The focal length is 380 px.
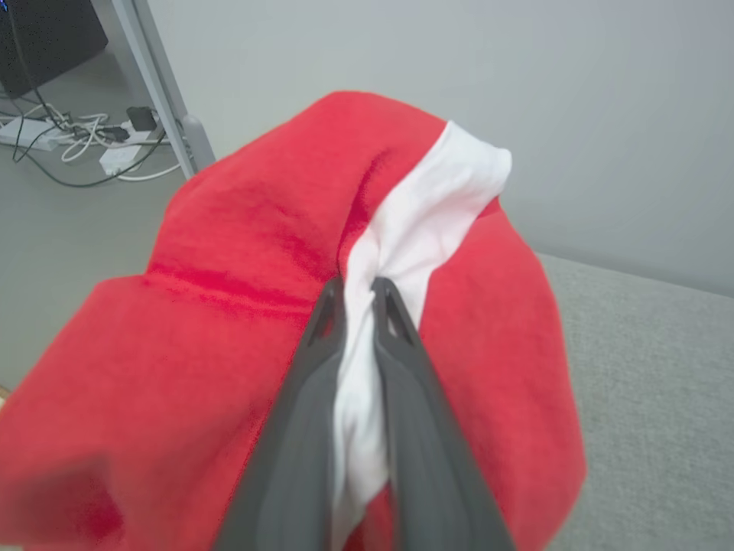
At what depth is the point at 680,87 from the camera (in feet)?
1.182

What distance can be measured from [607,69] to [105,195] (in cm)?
103.6

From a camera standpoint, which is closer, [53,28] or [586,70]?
[586,70]

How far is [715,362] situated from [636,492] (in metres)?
0.100

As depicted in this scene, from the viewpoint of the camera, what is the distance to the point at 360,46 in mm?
456

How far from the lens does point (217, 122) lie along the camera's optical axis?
64.4 centimetres

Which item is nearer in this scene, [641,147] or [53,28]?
[641,147]

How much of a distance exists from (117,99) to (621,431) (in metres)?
1.529

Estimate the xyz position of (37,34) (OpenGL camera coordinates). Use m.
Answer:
(-1.121, 0.819, -1.197)

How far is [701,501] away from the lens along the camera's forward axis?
0.513ft

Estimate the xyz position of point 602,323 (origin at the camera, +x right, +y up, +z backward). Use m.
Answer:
(0.143, -0.029, -0.224)

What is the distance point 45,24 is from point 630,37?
172.1 cm

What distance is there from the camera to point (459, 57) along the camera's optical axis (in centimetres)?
42.3

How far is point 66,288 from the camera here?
2.426ft

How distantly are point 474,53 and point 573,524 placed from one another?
0.442 metres

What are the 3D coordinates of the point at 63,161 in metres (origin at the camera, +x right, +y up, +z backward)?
(-0.832, 0.311, -0.998)

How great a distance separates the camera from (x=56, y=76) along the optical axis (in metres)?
1.297

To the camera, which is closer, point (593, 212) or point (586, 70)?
point (586, 70)

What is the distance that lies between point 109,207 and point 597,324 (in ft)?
3.319

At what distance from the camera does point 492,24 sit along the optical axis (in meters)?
0.386

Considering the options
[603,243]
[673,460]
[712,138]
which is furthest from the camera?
[603,243]

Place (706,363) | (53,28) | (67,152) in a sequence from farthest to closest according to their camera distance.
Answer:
(53,28)
(67,152)
(706,363)

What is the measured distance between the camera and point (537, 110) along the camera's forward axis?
17.01 inches
